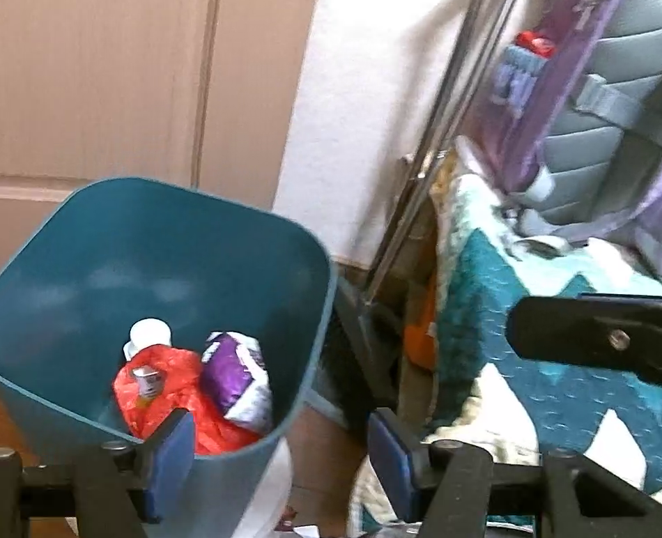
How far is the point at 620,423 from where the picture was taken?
45.7 centimetres

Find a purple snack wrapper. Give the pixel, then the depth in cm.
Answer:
(236, 382), 37.2 cm

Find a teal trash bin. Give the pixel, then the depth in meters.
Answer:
(65, 276), 0.412 meters

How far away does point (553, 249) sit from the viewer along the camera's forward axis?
61.5cm

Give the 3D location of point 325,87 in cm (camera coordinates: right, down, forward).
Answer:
(-0.6, -28.5, 78.5)

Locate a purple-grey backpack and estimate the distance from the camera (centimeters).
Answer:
(651,88), 49.8 centimeters

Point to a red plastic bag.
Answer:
[177, 396]

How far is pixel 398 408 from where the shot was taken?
76.3 centimetres

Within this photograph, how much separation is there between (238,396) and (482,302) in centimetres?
28.7

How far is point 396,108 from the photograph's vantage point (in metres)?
0.799

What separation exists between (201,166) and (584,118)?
54.0 centimetres

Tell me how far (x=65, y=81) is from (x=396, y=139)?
0.520m

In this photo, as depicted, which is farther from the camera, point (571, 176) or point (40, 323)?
point (571, 176)

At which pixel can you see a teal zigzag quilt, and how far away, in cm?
(567,389), 47.3 cm

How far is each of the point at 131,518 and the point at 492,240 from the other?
600mm

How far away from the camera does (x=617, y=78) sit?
1.655 ft

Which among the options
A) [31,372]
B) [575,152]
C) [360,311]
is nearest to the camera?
[31,372]

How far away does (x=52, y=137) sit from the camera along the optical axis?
0.689m

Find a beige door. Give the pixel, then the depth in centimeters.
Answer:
(44, 4), 54.8 centimeters

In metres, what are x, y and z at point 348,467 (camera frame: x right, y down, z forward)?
(0.032, 0.315, 0.792)

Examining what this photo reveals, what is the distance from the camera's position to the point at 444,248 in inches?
26.40

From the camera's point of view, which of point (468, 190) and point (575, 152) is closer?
point (575, 152)

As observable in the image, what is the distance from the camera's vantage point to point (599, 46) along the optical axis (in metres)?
0.488
